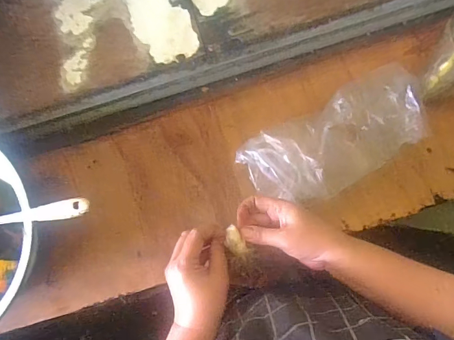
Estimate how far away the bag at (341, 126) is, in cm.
48.3
